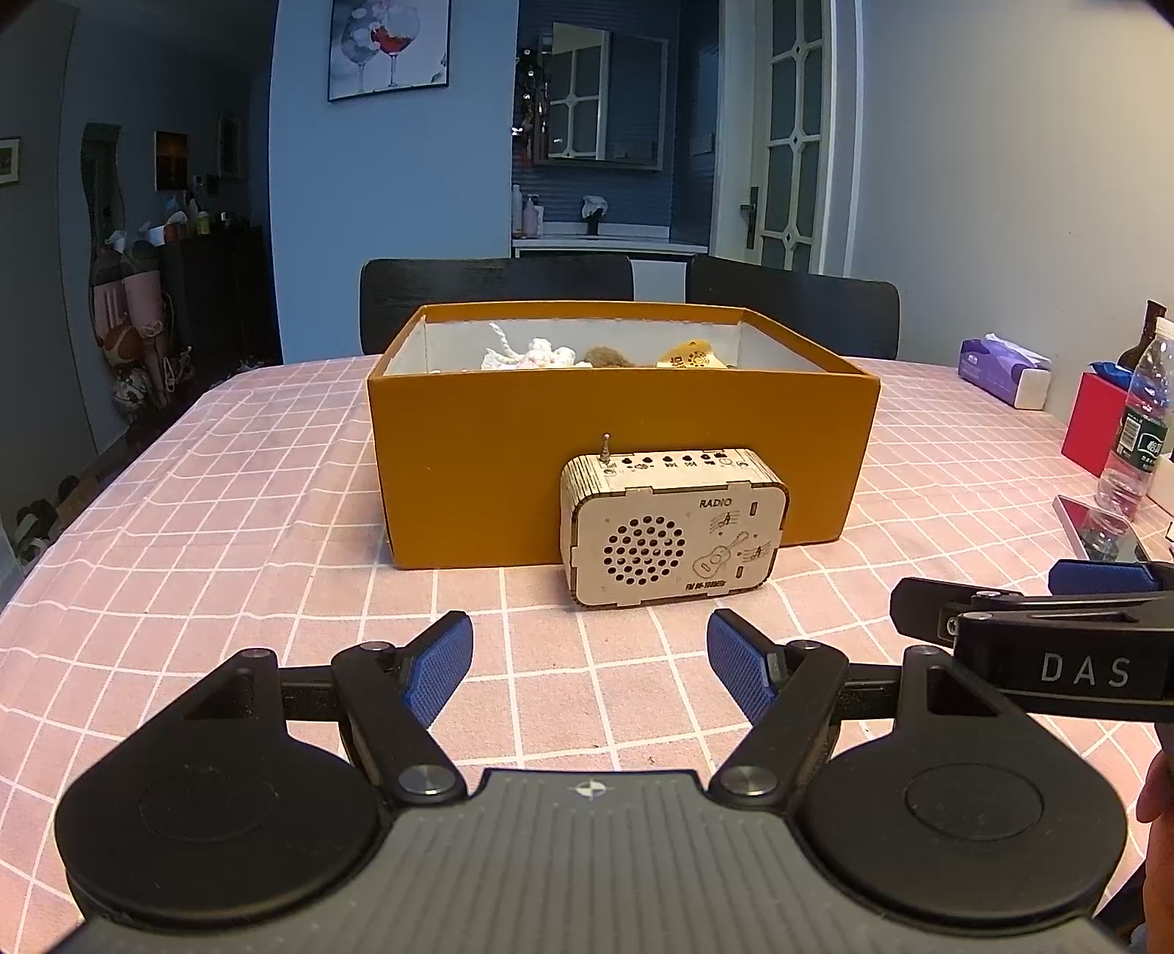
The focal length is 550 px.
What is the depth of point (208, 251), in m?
2.324
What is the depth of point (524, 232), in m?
2.204
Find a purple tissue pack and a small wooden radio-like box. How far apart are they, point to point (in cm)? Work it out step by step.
Purple tissue pack: at (1004, 372), depth: about 68.3 cm
Small wooden radio-like box: at (654, 525), depth: about 26.4 cm
Gap across the image: about 67.2 cm
Depth gap = 68.3 - 26.4 = 41.9 cm
Straight-line distance = sqrt(gap across the image^2 + depth gap^2) = sqrt(67.2^2 + 41.9^2) = 79.2 cm
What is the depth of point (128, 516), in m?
0.330
